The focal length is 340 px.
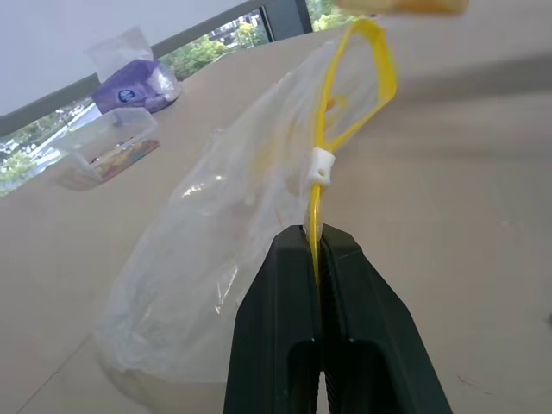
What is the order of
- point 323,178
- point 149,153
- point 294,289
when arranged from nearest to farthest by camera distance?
point 294,289 → point 323,178 → point 149,153

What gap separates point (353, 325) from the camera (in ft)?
0.200

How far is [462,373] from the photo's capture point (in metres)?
0.115

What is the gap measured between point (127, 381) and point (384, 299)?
14.0 cm

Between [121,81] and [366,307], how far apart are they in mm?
541

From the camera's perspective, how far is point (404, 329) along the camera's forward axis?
0.062 meters

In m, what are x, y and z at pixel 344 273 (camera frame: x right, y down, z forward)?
(0.014, 0.013, 0.069)

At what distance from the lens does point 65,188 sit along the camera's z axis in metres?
0.413

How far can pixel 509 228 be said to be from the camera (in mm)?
154

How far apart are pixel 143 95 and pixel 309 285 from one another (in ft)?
1.712

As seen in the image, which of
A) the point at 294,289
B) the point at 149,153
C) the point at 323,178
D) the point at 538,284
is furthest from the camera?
the point at 149,153

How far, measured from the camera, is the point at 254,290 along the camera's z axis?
71 mm

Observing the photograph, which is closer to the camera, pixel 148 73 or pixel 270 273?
pixel 270 273

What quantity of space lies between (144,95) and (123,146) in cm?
13.9

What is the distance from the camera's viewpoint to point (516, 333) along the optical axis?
4.73 inches

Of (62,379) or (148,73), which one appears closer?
(62,379)

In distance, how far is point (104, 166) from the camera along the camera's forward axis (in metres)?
0.393

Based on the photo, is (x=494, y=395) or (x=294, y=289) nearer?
(x=294, y=289)

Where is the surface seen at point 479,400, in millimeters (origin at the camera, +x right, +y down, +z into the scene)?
(64, 61, 107)

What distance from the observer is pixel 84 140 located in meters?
0.446

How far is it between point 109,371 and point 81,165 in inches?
12.49

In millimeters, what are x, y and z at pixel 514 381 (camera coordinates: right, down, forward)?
(76, 56, 108)
